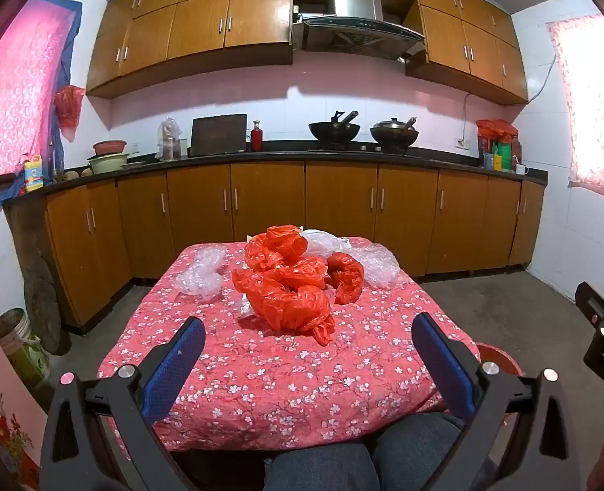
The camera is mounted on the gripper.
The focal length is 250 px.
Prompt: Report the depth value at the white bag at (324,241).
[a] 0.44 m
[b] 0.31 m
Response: [a]

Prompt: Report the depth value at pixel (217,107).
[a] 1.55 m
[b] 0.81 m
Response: [a]

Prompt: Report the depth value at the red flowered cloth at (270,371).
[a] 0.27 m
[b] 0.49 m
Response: [a]

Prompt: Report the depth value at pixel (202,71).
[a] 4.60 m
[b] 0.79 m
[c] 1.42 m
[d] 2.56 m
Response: [c]

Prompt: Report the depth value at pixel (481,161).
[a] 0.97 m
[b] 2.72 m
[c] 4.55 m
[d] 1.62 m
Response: [d]

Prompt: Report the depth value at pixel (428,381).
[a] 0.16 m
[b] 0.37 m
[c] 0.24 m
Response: [c]

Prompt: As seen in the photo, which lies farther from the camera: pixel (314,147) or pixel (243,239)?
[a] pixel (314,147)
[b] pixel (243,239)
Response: [a]

